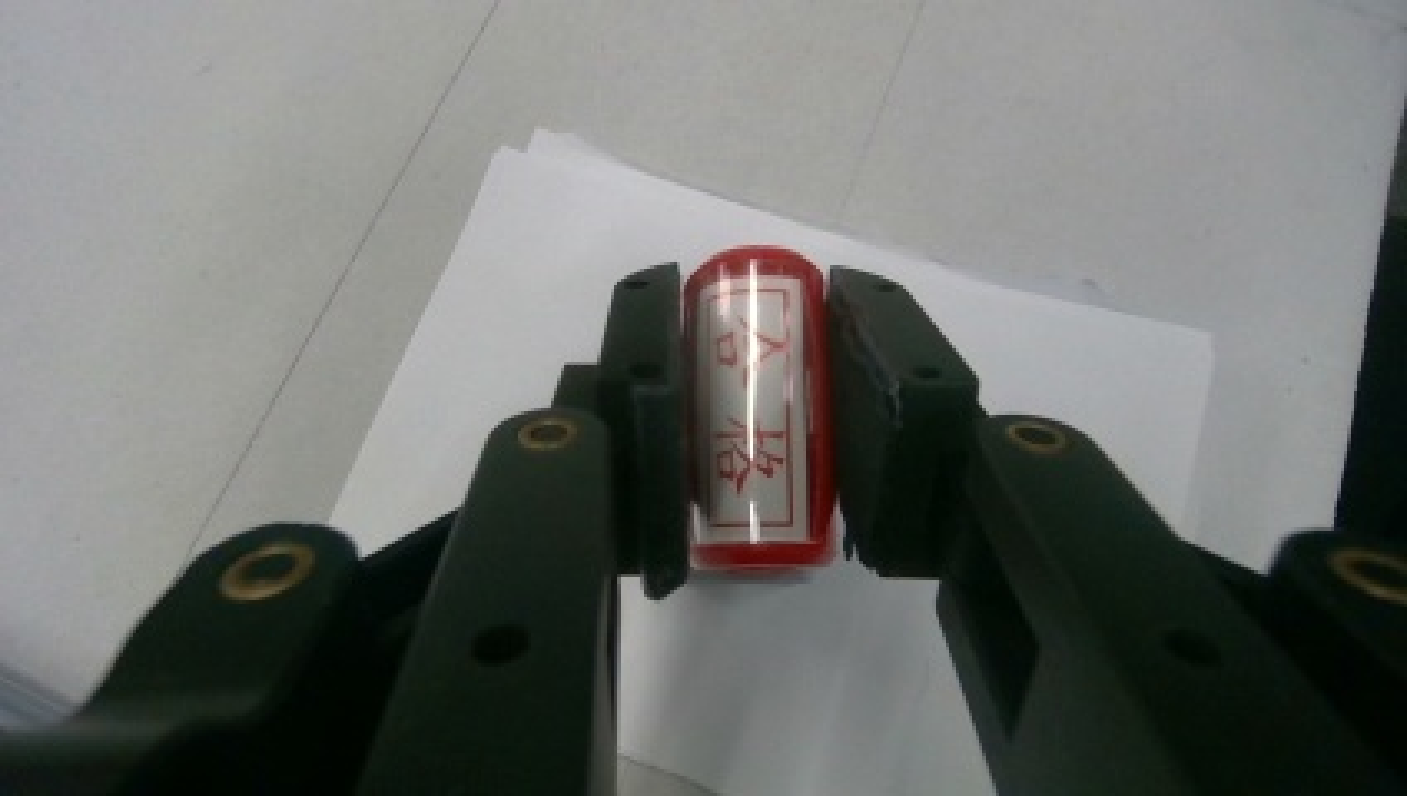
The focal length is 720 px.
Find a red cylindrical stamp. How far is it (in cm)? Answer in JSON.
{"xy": [754, 290], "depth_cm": 10.7}
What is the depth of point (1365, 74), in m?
0.16
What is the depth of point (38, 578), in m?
0.13
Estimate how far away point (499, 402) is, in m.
0.14
